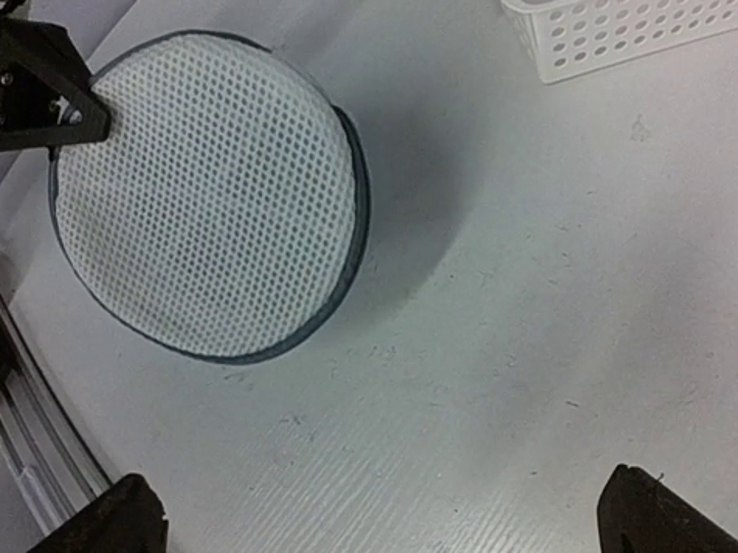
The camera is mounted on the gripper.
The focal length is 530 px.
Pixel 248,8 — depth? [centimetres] 48.7 cm.
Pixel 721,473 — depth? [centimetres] 23.1 cm.
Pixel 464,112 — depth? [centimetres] 35.7 cm.
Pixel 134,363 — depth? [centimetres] 39.6 cm.
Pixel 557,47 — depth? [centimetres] 30.2 cm.
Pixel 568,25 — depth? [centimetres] 28.2 cm.
